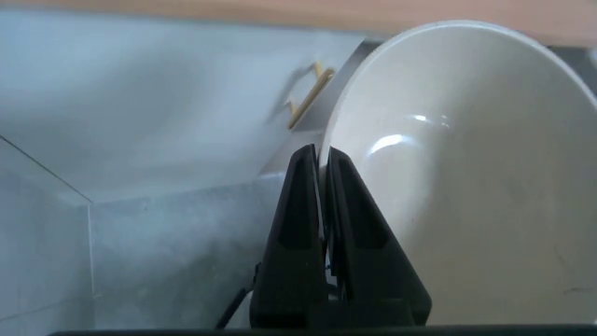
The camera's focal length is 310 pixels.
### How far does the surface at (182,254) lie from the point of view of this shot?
0.846 m.

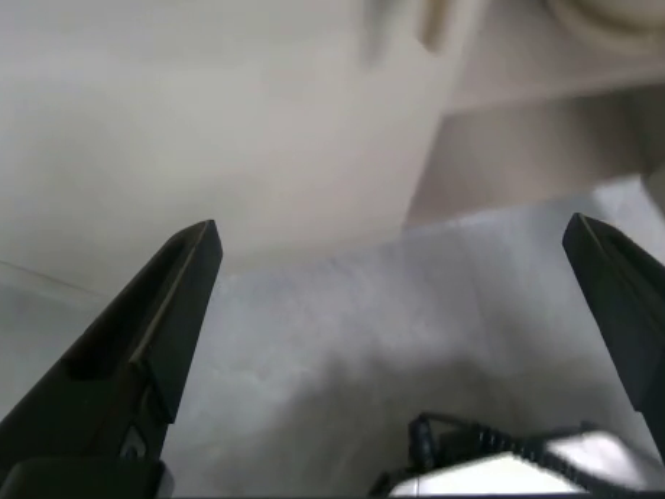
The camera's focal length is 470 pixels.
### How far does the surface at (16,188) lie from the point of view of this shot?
0.329 m.

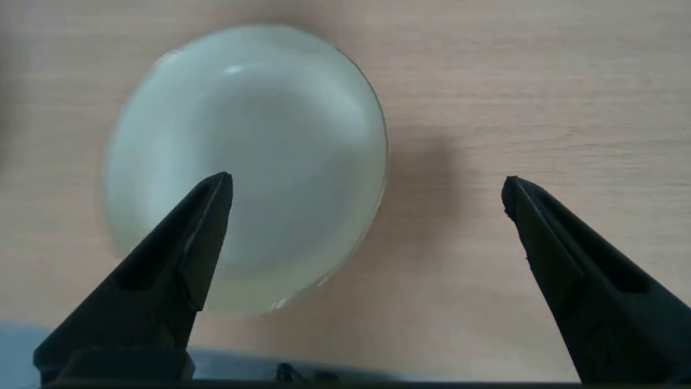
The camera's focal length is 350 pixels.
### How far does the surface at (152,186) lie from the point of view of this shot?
0.202 m.

